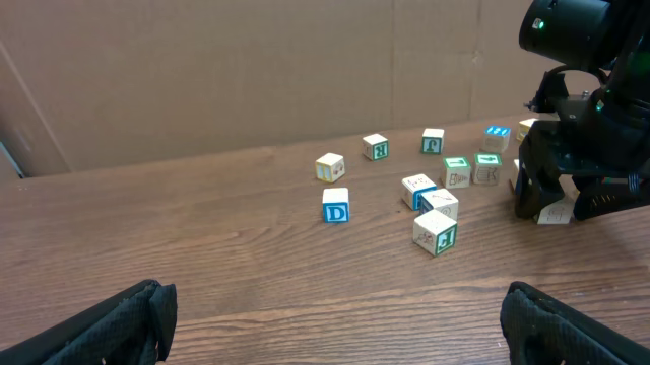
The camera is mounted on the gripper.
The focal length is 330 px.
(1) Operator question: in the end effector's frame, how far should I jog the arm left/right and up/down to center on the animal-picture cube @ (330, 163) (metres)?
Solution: 0.006 m to the right / 0.107 m down
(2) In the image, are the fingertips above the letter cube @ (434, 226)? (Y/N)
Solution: N
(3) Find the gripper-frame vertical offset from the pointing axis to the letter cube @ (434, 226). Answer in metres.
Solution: 0.109 m down
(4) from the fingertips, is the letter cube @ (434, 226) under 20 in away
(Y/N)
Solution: Y
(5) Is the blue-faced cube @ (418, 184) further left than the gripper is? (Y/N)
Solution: N
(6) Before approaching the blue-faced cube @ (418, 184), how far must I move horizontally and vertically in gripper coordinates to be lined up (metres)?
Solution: 0.111 m to the right / 0.102 m down
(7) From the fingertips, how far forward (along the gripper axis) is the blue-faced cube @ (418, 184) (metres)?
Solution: 0.283 m
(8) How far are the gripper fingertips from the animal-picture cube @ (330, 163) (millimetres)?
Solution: 372 mm
